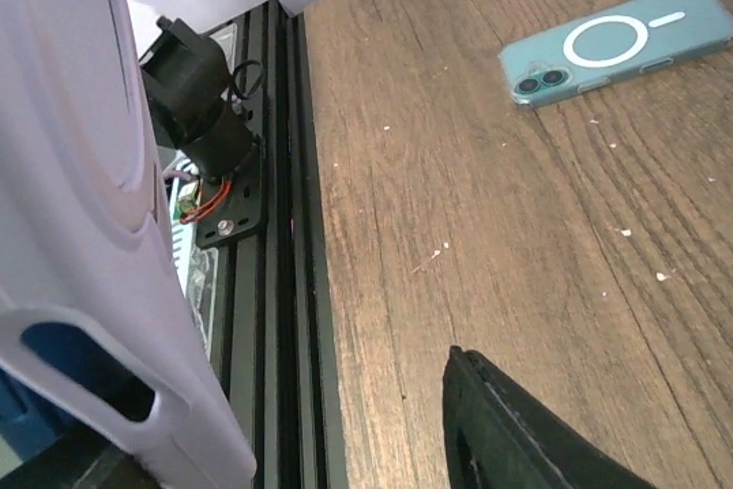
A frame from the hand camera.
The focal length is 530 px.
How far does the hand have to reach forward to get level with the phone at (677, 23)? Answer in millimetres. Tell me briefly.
324 mm more.
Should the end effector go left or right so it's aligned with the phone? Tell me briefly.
The phone? right.
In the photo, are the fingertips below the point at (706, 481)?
No.
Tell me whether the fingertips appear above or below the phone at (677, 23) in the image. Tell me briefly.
The fingertips appear below the phone at (677, 23) in the image.
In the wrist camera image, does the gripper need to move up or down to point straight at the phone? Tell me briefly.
Up, in the camera frame.
